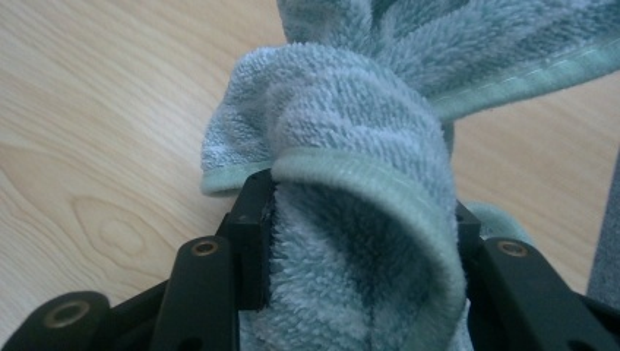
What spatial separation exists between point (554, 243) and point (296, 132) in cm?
16.8

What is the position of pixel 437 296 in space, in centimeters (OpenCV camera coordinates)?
(2.7, 2.5, 6.6)

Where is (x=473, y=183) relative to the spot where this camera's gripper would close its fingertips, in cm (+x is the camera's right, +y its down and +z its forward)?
(8.2, -0.2, 6.4)

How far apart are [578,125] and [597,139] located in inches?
0.52

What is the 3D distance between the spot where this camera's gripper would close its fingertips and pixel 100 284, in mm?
113

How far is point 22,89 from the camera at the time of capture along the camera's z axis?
177mm

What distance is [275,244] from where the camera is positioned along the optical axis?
79 millimetres

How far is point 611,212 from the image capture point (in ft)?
0.58

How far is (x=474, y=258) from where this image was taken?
0.233 feet

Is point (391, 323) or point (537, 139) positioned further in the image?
point (537, 139)

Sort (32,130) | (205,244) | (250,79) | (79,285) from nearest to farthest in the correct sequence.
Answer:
(205,244), (250,79), (79,285), (32,130)

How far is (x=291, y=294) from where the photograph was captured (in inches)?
3.02

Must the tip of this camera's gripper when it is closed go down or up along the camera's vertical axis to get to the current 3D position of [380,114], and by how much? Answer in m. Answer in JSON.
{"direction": "up", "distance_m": 0.020}

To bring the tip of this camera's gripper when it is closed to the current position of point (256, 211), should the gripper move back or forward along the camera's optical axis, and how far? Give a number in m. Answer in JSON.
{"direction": "back", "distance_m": 0.034}

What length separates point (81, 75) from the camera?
18.4 centimetres

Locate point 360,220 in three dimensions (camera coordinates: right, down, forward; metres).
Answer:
(0.012, 0.011, 0.075)

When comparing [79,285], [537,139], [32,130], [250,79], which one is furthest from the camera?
[537,139]

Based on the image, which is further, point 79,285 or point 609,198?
point 609,198

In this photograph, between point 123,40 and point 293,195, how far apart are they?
0.18 m

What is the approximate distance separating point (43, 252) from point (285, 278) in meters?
0.13

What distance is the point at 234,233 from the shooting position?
0.242 ft

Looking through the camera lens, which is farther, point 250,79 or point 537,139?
point 537,139

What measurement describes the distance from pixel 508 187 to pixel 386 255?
0.14m

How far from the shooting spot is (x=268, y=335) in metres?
0.08

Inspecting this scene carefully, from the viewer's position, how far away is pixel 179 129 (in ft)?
0.57

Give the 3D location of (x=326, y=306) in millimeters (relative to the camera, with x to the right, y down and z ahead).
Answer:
(4, 31, 76)
